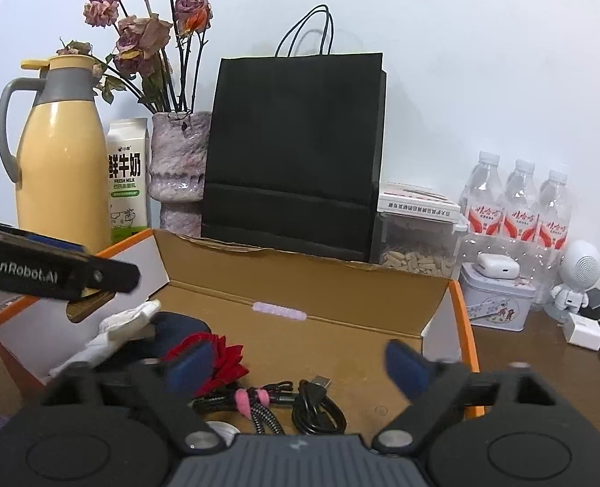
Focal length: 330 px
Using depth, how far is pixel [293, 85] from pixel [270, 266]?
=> 254 mm
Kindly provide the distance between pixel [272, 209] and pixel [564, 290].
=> 484 mm
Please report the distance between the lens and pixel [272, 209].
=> 459 mm
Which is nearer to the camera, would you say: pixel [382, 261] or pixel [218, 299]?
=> pixel [218, 299]
